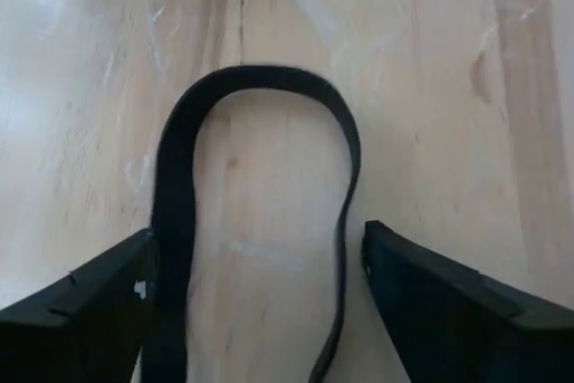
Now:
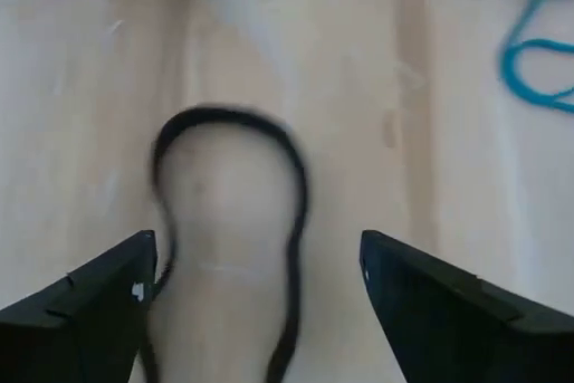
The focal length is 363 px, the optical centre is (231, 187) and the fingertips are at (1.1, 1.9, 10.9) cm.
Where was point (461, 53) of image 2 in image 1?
out of view
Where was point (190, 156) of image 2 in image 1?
[225, 130]
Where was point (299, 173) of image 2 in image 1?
[352, 139]
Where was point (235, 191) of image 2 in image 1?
[272, 164]
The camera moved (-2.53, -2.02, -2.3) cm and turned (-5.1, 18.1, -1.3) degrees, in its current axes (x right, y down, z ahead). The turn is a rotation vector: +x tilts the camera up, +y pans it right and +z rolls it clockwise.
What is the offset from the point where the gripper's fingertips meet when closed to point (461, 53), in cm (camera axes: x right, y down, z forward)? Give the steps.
Match in image 1: out of view, so can't triangulate
Estimated depth ~ 16.2 cm
Right of the camera ~ 10.4 cm
Down from the camera ~ -6.1 cm
From the fingertips = (right, down, depth) - fingertips = (10.4, -6.1, 16.2) - (1.1, 1.9, 10.9) = (9.3, -8.0, 5.3) cm
Would the fingertips close on that exact spot? no
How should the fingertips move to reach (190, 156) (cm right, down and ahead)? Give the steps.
Match in image 1: (225, 130)
Lens distortion: small
Corrected for the turn = (225, 130) rotated by (5.1, -18.1, 1.3) degrees = (106, 90)
Disparity in x = 106 - 190 = -84 px
Pixels from centre = 106 - 231 = -125 px
Depth = (focal length * move right - pixels from centre * move ahead) / disparity = (363 * (-2.53) - (-125) * (-2.3)) / (-84) = (-918.39 - 287.5) / (-84) = -1205.89 / (-84) = 14.4 cm
Right of the camera = (x - centre x) * depth / focal length = (190 - 231) * 14.4 / 363 = -1.6 cm
Down from the camera = (y - centre y) * depth / focal length = (156 - 187) * 14.4 / 363 = -1.2 cm
From the fingertips = (right, down, depth) - fingertips = (-1.6, -1.2, 14.4) - (1.1, 1.9, 10.9) = (-2.7, -3.1, 3.5) cm
Would the fingertips close on that exact spot? no
